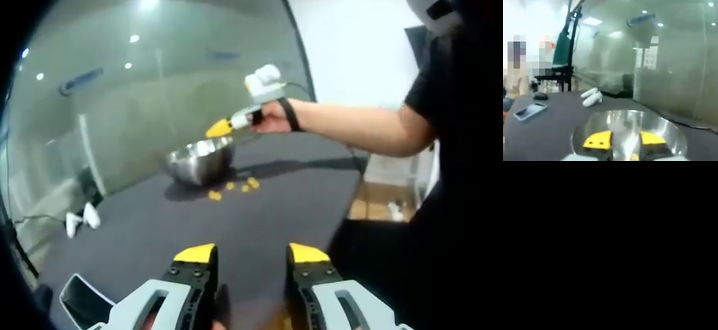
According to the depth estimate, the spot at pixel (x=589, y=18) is 123.2 cm from the camera.
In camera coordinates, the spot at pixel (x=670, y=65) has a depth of 45.6 cm.
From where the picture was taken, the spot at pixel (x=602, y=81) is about 96.9 cm away.
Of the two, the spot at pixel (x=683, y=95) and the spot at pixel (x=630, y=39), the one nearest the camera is the spot at pixel (x=683, y=95).
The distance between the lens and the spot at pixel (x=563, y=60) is 81.4 cm.
